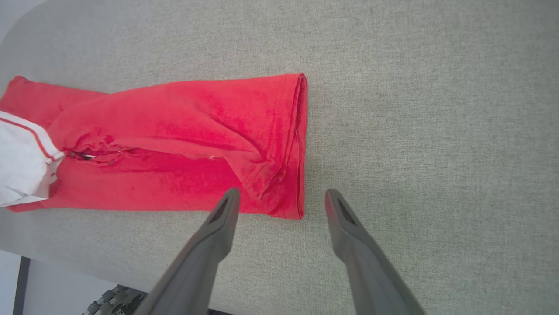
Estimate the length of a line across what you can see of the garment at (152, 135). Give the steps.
True span ≈ 12.0 cm
Edges: (152, 210), (153, 86)
Apparent span = √((153 − 152)² + (210 − 86)²) = 124 px
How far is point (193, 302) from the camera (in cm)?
6.0
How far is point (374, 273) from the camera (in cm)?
6.4
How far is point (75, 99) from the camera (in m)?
0.26
